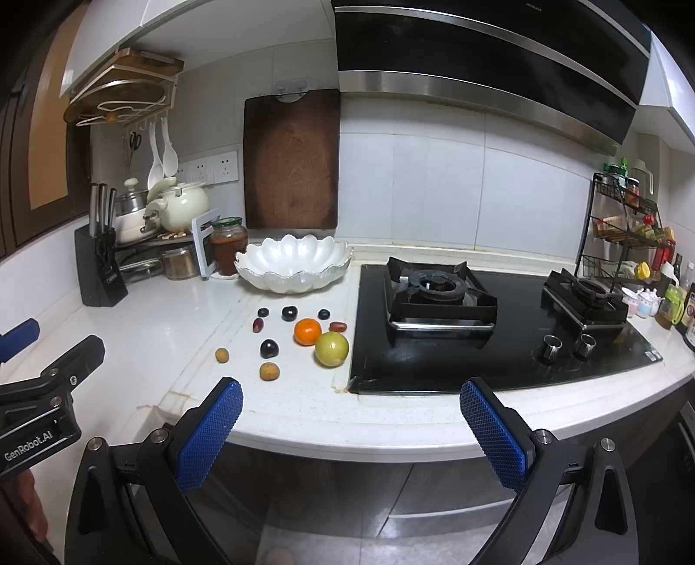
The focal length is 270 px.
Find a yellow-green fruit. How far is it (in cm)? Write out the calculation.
Location: (331, 350)
Edges: (332, 331), (332, 367)
Size in pixels = 367 - 331 = 36 px
Real size ≈ 4.9 cm
Depth = focal length * real size / size in pixels = 270 * 4.9 / 36 = 36.8 cm
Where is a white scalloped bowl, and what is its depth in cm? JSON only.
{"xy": [290, 265], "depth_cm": 70.1}
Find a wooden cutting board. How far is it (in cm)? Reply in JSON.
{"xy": [290, 140], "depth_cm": 60.0}
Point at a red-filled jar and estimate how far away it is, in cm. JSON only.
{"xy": [230, 236], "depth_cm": 61.5}
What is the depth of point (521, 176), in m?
0.609
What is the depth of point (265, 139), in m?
0.601
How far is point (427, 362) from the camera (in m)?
0.377
